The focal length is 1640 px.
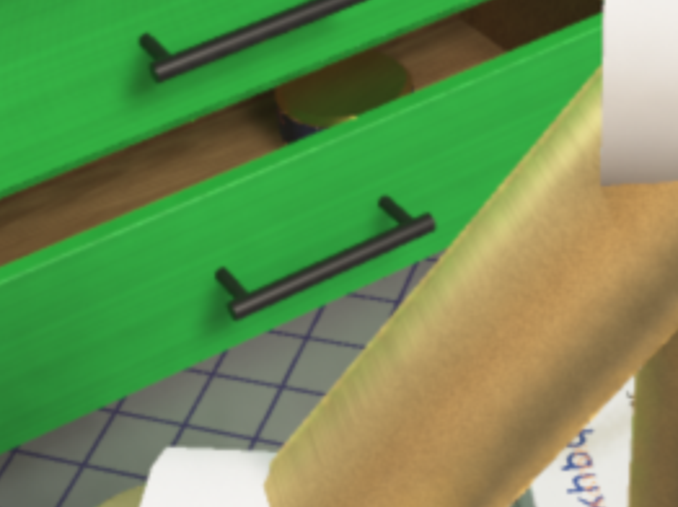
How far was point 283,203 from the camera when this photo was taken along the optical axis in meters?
0.847

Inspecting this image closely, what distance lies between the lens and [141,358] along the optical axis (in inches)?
33.46

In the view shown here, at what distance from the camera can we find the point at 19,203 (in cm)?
99.7

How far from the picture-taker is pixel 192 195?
32.16 inches

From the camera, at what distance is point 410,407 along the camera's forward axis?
1.187 ft

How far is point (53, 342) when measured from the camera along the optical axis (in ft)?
2.665
